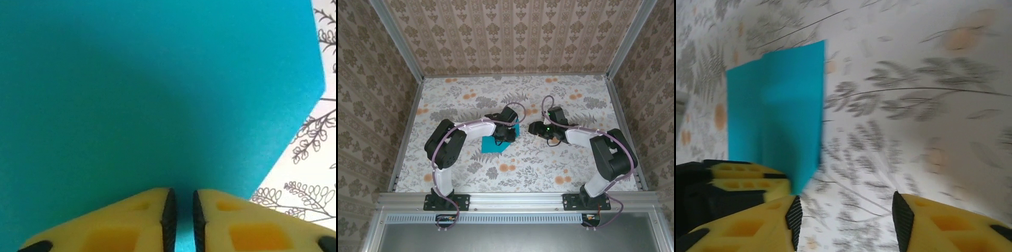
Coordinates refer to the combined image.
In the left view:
So is the paper at [107, 37] left of the fingers, or right of them?
A: left
B: right
Answer: A
What's the along-axis gap between the gripper tips and the paper at [107, 37]?
Answer: 9 mm
